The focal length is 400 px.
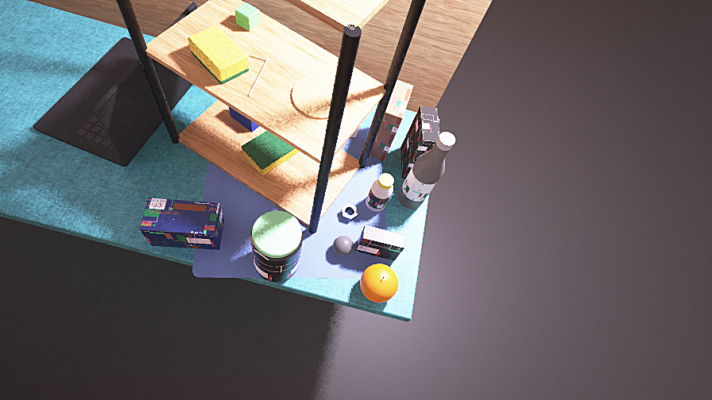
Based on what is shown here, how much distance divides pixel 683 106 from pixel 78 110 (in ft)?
9.048

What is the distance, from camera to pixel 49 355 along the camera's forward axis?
1.181 m

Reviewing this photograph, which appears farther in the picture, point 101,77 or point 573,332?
point 573,332

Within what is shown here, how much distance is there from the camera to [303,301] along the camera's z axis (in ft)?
4.519

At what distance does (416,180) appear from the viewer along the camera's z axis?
81.6cm

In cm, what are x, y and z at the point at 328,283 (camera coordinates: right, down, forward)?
(-5.4, 16.7, 80.3)

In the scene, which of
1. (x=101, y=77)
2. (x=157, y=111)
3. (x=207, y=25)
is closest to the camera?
(x=207, y=25)

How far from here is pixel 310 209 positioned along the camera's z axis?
0.859m

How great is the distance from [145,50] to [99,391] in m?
1.021

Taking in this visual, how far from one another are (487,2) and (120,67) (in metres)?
0.852

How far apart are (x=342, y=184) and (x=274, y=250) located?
0.942 ft

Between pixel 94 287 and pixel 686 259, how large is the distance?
2.299 m

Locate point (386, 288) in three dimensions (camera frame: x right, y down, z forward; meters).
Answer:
(0.057, 0.165, 0.751)

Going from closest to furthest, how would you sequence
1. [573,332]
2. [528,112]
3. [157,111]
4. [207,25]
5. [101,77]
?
[207,25] < [157,111] < [101,77] < [573,332] < [528,112]

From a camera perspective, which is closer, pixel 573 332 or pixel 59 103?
pixel 59 103

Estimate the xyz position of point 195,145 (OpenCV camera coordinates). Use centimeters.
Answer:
(-34.9, -11.9, 88.1)

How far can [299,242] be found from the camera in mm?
688

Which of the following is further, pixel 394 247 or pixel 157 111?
pixel 157 111

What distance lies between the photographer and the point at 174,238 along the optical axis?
2.434 ft

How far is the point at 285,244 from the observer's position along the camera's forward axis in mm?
665

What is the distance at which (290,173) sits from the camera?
2.919ft

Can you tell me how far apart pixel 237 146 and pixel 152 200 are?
22.9cm

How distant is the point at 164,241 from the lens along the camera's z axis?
756mm
